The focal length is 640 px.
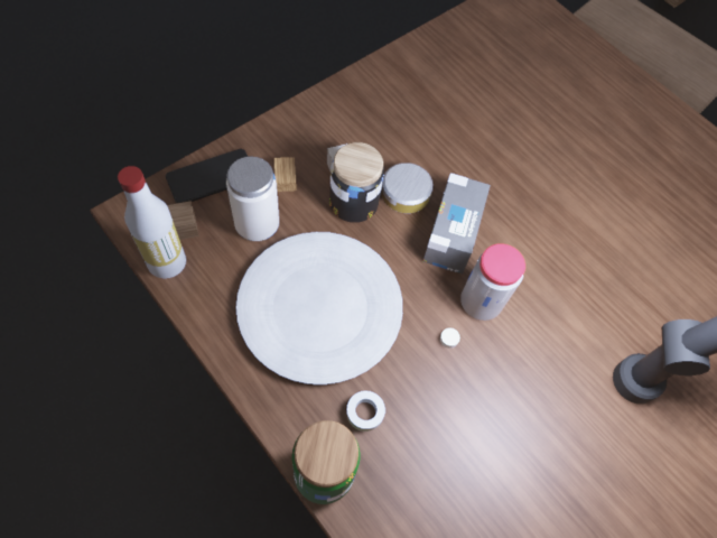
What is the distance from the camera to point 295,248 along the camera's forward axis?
3.372 ft

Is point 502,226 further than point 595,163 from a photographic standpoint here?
No

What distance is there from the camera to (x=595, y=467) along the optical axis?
91.2 centimetres

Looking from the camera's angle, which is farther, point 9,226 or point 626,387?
point 9,226

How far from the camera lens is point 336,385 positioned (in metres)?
0.943

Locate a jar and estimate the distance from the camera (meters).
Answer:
(355, 182), 0.969 meters

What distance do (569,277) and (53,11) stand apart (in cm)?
211.1

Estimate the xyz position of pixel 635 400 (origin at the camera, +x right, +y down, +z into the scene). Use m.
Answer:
(0.409, 0.194, 0.946)

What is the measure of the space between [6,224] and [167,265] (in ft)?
3.903

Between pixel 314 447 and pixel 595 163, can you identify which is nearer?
pixel 314 447

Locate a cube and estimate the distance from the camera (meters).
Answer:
(184, 220), 1.004 meters

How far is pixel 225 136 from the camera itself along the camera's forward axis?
1.137m

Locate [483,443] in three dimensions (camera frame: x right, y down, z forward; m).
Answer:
(0.179, 0.249, 0.918)

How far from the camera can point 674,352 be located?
2.701ft

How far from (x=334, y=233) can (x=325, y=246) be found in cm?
2.6

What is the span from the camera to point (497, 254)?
90.5 centimetres

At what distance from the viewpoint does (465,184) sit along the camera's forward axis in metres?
1.037

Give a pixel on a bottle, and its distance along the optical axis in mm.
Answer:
(151, 225), 875 mm

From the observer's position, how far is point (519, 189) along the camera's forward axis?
44.31 inches

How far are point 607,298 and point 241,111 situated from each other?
1.472 meters
